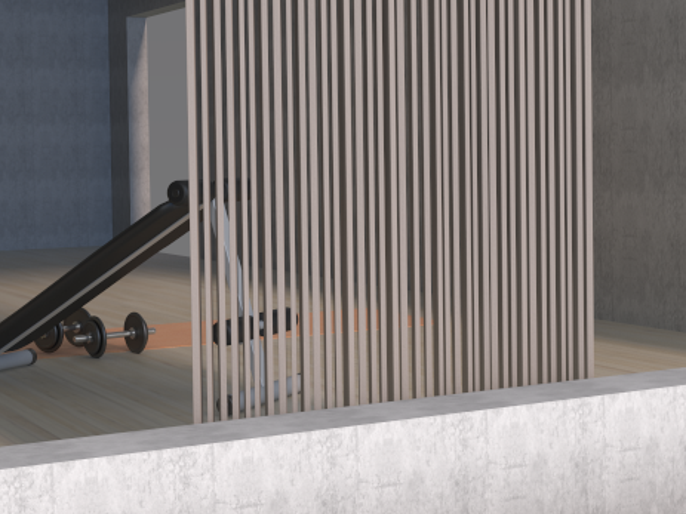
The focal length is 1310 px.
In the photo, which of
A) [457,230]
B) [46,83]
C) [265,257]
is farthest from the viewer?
[46,83]

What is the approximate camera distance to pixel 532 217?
3.25 m

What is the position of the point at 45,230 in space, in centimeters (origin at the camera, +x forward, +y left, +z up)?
(1165, 268, 24)

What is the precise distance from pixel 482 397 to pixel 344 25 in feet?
2.98

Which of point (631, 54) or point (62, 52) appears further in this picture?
point (62, 52)

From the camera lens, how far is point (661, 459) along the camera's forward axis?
10.6 ft

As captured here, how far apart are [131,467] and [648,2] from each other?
429 cm

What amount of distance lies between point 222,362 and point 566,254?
38.4 inches

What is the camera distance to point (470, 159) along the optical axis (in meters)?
3.19

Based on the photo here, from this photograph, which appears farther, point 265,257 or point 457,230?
point 457,230

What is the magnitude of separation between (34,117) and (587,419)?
9.20 meters

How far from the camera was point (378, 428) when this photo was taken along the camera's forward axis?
281 centimetres

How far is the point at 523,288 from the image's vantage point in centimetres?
325

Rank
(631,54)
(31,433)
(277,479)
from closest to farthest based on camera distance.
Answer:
(277,479), (31,433), (631,54)

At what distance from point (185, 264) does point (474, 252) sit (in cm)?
683

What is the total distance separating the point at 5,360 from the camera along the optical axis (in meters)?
5.01

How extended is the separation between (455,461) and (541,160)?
0.80m

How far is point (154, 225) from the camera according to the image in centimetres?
439

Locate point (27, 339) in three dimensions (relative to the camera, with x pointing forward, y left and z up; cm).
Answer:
(498, 121, -32)

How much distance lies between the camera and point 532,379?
3.28 metres

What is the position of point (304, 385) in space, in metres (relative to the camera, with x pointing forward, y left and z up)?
(2.95, 0.09, -0.29)

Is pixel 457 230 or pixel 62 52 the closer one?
pixel 457 230

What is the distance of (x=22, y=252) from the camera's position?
11201mm
